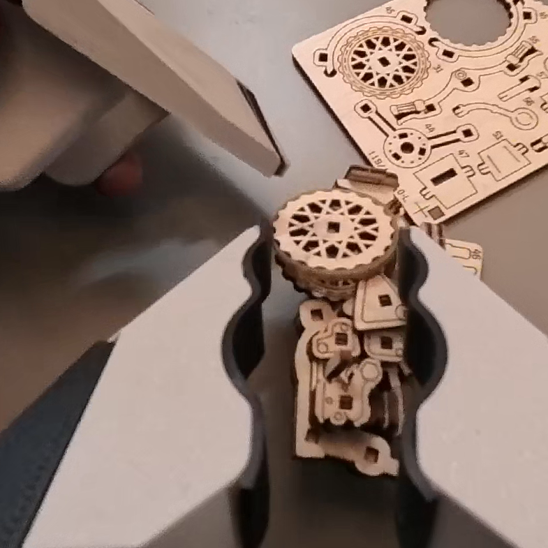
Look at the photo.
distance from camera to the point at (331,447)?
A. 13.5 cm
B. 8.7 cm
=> A
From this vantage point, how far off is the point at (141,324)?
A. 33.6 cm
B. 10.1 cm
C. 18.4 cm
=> B
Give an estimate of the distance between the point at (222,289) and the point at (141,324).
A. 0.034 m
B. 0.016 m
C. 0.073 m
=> B
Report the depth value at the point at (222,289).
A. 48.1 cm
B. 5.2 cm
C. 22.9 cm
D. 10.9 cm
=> D
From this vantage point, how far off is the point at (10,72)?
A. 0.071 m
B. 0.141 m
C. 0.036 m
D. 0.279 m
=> B
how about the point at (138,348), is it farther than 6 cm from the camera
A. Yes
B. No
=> A
